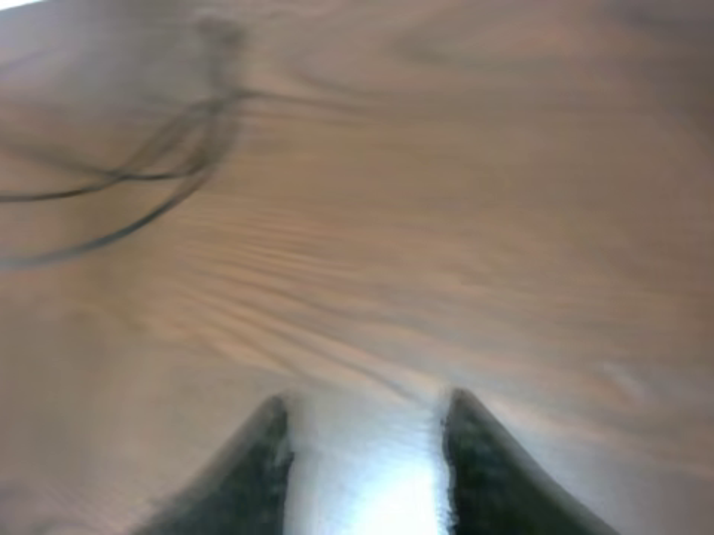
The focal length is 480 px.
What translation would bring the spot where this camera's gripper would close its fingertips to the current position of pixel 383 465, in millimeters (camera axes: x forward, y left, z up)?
(228, -17, -98)

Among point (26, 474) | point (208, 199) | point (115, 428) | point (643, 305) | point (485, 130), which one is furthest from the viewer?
point (26, 474)

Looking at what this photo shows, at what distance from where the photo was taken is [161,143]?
1.470 ft

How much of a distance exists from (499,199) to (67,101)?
478 millimetres

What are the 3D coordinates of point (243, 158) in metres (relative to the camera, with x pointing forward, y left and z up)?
(0.402, 0.094, 0.091)

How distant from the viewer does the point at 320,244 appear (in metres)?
0.360

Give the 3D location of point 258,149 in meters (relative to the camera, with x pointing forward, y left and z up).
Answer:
(0.395, 0.081, 0.097)

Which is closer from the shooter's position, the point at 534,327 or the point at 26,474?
the point at 534,327

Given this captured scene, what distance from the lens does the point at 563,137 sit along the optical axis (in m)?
0.289

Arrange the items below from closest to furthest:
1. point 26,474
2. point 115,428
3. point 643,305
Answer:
1. point 643,305
2. point 115,428
3. point 26,474

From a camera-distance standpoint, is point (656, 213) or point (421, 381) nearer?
point (656, 213)

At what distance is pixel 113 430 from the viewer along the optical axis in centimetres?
44.4

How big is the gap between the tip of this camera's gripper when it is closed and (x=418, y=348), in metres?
0.228

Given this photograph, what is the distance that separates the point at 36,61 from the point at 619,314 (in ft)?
2.132

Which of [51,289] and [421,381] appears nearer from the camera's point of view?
[421,381]

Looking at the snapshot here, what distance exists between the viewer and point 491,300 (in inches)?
11.81

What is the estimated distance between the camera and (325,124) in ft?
1.207

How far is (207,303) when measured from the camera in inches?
15.95

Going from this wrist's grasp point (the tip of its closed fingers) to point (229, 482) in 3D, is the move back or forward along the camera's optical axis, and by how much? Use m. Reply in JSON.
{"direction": "back", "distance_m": 0.027}

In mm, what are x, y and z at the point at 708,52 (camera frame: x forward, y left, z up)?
(259, -192, 117)

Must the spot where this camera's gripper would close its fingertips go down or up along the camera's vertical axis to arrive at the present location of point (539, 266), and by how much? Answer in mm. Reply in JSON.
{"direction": "up", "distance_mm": 35}

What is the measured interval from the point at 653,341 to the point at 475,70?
0.651 ft

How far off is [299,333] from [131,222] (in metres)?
0.216

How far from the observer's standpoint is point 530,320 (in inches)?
11.37

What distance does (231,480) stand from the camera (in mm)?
68

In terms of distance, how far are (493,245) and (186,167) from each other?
0.918 ft

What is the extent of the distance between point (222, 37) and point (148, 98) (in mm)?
99
